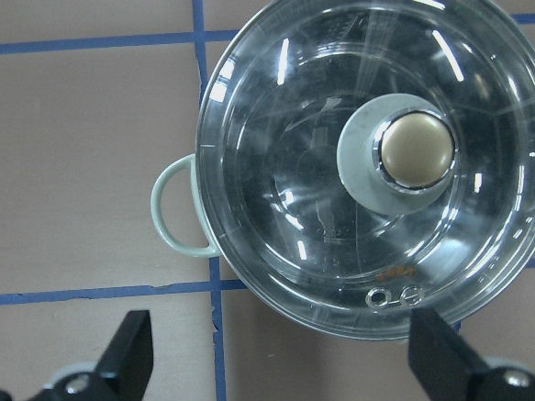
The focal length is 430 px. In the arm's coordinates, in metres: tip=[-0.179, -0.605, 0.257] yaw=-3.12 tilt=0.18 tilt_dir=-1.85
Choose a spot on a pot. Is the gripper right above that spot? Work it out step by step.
Pot: at (362, 162)
Going straight down, the gripper lands at: (260, 270)
Offset right in the picture ≈ 0.054 m
Offset up in the picture ≈ 0.066 m
Picture right, in the arm's axes = (cos(yaw), sin(yaw)) = (cos(-3.12), sin(-3.12)) = (-1.000, -0.022)
Picture up, in the arm's axes = (-sin(yaw), cos(yaw)) = (0.022, -1.000)
Move = offset right × picture right + offset up × picture up = 0.054 × (-1.000, -0.022) + 0.066 × (0.022, -1.000) = (-0.053, -0.067) m
Target = tip + move = (-0.179, -0.605) + (-0.053, -0.067) = (-0.232, -0.672) m
Length of the move = √((-0.053)² + (-0.067)²) = 0.085 m
Lined up (within 0.02 m)? 0.085 ≥ 0.02, so no
